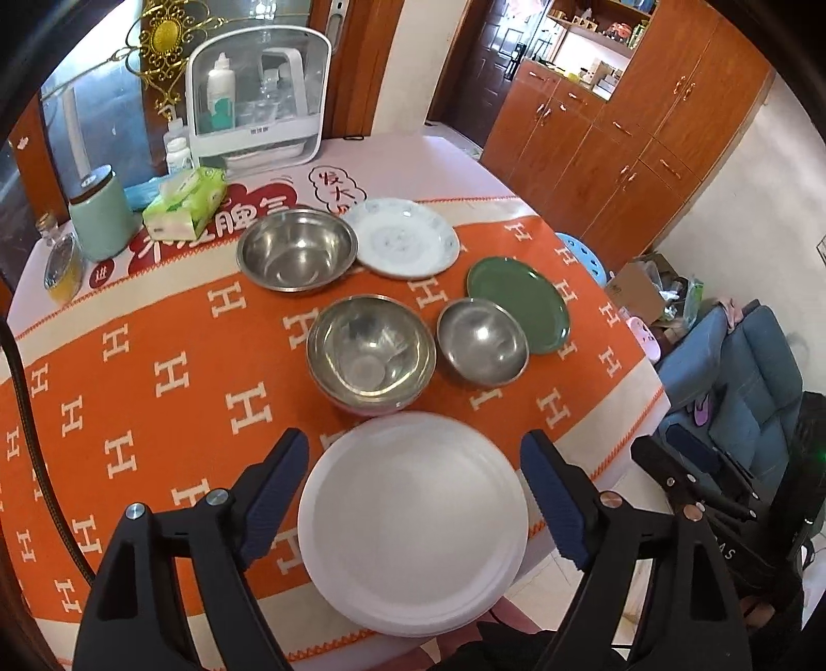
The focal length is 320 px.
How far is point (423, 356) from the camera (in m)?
0.309
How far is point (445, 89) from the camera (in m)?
2.449
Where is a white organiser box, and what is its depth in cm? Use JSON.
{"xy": [258, 98], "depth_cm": 38.1}
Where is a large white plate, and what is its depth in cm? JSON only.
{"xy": [413, 522], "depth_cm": 27.7}
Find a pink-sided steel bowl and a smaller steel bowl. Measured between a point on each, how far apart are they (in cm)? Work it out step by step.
Pink-sided steel bowl: pixel (370, 354), depth ≈ 32.3 cm
Smaller steel bowl: pixel (483, 341), depth ≈ 36.4 cm
Difference in the image plane ≈ 12.6 cm
Depth difference = 36.4 - 32.3 = 4.1 cm
Distance = √(difference in the image plane² + depth difference²) = √(12.6² + 4.1²) = 13.3 cm
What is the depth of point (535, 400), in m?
0.384
